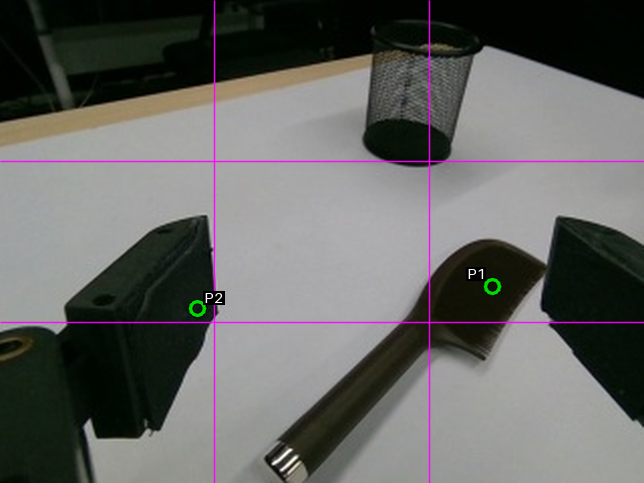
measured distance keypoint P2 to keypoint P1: 8.2 inches
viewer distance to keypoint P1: 10.2 inches
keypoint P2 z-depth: 3.7 inches
